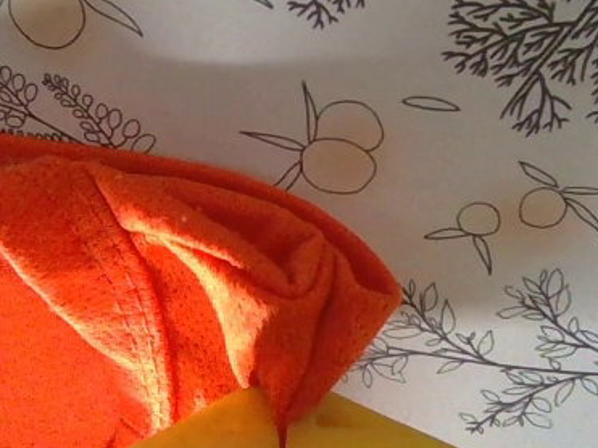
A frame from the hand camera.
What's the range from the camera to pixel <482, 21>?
0.082 m
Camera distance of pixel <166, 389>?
0.104 m
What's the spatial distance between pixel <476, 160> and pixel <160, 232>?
0.046 m
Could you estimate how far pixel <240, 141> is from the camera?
0.094 m
